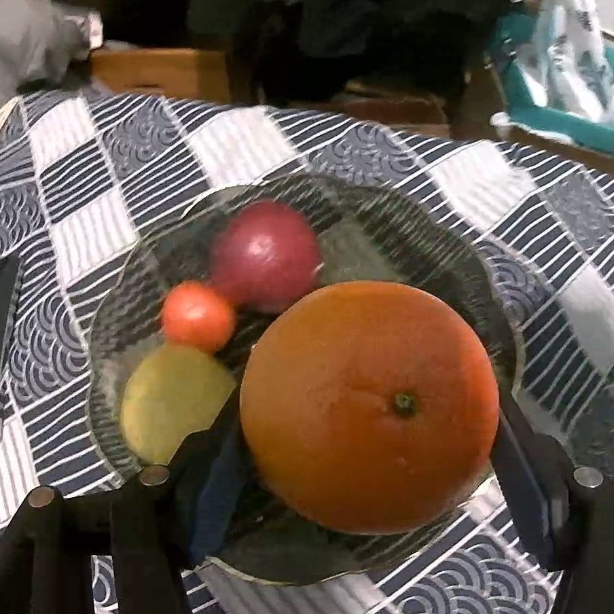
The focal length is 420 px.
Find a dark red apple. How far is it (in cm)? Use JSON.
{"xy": [267, 259], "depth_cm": 22.2}
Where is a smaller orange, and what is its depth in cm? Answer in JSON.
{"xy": [195, 318], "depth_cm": 22.5}
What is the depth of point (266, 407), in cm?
8.2
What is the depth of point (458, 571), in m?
0.189
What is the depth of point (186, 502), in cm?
6.5
